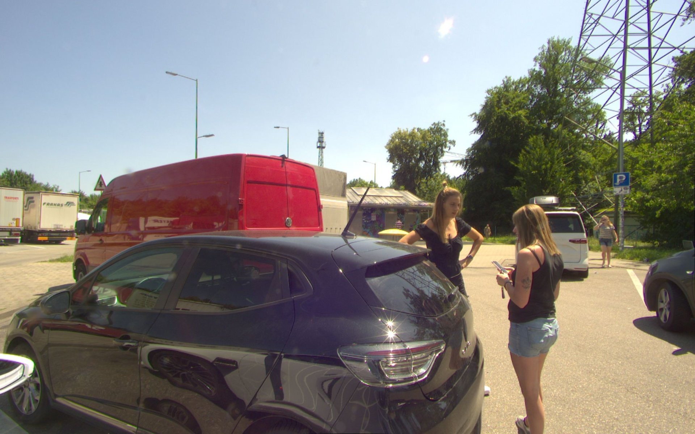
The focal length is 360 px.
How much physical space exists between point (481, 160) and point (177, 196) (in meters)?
48.2

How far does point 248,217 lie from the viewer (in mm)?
4991

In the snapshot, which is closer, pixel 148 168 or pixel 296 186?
pixel 296 186

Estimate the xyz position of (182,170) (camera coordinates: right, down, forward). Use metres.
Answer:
(-2.69, -0.83, 5.79)

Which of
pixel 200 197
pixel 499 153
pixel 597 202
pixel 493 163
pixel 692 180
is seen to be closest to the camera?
pixel 200 197

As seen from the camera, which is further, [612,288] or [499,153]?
[499,153]

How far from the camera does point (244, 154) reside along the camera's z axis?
200 inches

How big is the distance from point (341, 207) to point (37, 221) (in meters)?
29.7

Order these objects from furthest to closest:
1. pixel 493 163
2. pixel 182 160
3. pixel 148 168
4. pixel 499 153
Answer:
pixel 499 153 > pixel 493 163 > pixel 148 168 > pixel 182 160

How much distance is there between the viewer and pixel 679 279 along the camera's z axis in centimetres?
479

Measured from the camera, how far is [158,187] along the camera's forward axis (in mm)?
6237

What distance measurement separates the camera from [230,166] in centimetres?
508

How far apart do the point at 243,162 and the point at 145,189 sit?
8.81 ft

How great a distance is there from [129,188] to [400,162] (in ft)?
192

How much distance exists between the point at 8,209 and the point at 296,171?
2977cm

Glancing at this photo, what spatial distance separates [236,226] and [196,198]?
1.07 m

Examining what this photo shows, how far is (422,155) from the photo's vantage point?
63.3m

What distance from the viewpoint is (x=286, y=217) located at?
550cm

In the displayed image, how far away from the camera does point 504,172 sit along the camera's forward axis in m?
50.5

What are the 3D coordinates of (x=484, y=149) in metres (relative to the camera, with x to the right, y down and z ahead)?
(18.94, -9.95, 49.48)

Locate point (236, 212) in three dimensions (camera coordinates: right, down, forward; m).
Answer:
(-1.54, -0.15, 4.91)

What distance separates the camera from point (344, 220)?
9470mm

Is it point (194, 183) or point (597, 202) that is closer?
point (194, 183)
